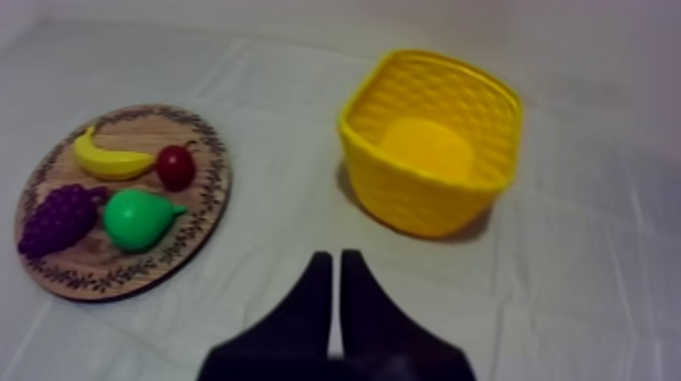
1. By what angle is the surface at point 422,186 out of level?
85 deg
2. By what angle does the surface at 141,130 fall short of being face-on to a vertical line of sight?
10 deg
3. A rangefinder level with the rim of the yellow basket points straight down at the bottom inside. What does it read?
4.1 inches
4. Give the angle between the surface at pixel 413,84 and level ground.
86 deg
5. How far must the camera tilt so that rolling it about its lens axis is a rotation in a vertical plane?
51 deg
